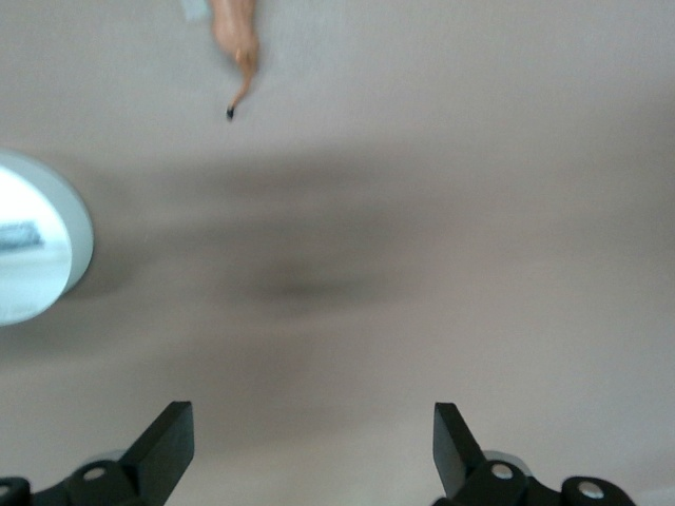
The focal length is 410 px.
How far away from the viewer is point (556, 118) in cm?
33.0

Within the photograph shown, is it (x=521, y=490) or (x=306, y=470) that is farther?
(x=306, y=470)

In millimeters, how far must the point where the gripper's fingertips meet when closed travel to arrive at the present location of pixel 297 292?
193

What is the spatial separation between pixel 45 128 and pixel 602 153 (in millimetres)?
434

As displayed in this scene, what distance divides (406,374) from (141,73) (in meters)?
0.338

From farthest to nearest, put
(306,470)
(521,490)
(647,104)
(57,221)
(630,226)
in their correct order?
1. (306,470)
2. (630,226)
3. (647,104)
4. (57,221)
5. (521,490)

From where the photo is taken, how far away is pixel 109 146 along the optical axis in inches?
11.44

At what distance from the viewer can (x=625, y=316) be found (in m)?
0.415

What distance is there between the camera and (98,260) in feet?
1.046

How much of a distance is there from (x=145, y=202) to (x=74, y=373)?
6.67 inches

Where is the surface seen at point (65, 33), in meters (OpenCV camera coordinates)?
(-0.178, -0.146, 0.263)

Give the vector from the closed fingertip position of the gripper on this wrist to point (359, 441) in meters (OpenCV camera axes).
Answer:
(0.029, 0.129, 0.260)

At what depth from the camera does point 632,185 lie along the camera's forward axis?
0.362 metres

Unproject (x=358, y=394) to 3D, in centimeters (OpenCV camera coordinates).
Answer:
(1.7, 13.5, 40.2)

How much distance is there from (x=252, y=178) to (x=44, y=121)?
14.5cm

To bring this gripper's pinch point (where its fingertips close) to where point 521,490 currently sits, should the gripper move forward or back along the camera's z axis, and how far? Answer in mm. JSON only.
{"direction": "back", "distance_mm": 68}

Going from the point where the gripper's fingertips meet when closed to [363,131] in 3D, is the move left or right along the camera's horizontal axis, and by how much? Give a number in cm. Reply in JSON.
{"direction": "right", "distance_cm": 2.8}

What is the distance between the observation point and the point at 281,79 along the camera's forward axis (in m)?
0.292

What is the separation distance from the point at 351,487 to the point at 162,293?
11.63 inches

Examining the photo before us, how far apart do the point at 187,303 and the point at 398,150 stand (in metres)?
0.214

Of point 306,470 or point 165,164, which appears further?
point 306,470

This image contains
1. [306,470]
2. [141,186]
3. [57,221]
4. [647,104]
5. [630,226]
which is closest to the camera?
[57,221]

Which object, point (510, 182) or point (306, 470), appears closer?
point (510, 182)

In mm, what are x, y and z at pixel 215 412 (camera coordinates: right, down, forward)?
(-119, 147, 386)

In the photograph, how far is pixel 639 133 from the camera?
34.5cm

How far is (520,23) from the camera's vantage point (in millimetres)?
300

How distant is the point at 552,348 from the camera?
1.365 feet
